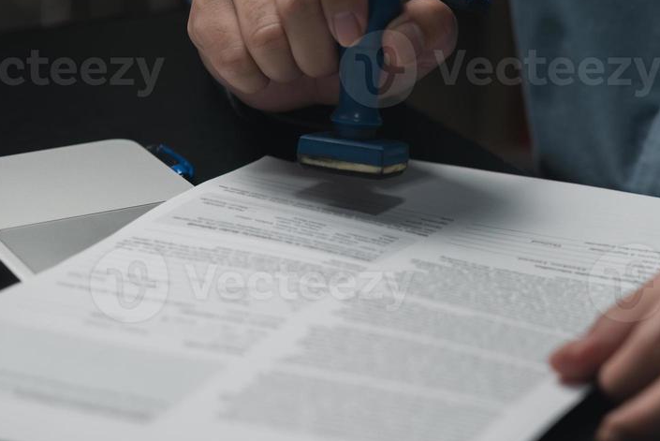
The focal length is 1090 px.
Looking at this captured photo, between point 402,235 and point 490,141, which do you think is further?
point 490,141

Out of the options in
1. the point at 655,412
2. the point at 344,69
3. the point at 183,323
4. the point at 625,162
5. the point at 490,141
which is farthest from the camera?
the point at 490,141

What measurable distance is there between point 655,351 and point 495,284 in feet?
0.37

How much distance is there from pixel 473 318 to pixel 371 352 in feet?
0.20

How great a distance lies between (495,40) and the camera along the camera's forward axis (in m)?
2.37

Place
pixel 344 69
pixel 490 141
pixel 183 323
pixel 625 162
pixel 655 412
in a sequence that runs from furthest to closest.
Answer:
pixel 490 141, pixel 625 162, pixel 344 69, pixel 183 323, pixel 655 412

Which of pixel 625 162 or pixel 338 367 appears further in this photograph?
pixel 625 162

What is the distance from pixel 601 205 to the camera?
65cm

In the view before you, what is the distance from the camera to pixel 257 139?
0.81 m

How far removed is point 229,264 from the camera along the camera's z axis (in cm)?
57

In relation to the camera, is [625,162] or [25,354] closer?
[25,354]

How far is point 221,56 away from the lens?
2.58 feet

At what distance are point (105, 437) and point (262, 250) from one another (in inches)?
7.0

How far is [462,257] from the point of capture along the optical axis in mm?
578

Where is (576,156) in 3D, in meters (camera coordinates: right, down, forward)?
(0.23, -0.06, 0.99)

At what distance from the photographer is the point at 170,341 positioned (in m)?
0.49

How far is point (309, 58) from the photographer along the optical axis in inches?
28.1

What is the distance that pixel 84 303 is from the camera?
0.52 meters

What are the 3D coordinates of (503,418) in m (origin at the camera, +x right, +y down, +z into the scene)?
(0.07, 0.08, 0.44)

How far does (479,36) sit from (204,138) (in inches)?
65.1

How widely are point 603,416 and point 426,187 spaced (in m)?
0.25

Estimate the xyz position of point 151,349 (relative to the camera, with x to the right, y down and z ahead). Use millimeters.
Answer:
(-77, 56, 482)

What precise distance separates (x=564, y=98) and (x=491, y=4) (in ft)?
0.93
